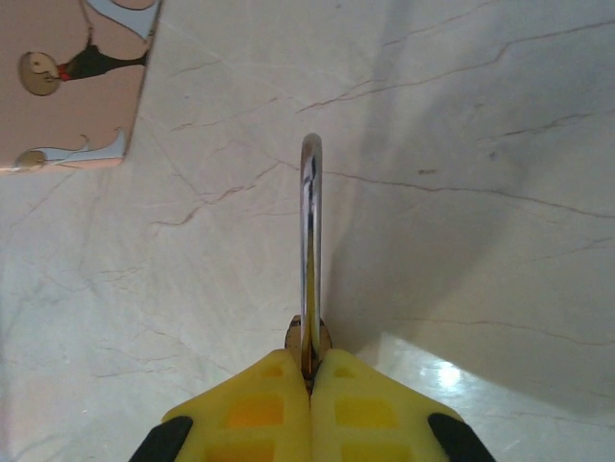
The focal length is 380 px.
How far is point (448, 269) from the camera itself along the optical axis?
91mm

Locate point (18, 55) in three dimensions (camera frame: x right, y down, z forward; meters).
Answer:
(-0.077, -0.048, 0.101)

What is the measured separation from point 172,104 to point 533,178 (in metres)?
0.11

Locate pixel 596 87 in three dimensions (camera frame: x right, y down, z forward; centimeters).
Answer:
(5.4, -2.7, 6.9)

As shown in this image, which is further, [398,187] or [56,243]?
[56,243]

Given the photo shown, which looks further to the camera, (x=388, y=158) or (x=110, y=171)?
(x=110, y=171)

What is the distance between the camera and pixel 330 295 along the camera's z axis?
0.11 meters

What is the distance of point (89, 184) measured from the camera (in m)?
0.17

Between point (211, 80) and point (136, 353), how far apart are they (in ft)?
0.44

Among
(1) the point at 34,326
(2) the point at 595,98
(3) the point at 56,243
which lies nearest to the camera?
(2) the point at 595,98

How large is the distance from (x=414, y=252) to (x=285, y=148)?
4.6 cm

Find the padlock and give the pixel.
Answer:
(309,250)

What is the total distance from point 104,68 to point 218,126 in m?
0.04

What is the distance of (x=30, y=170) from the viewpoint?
121 millimetres

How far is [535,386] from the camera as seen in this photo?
8.6 centimetres

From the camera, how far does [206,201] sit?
13.1 centimetres

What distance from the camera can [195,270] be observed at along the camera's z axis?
14.2 cm

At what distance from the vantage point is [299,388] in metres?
0.07
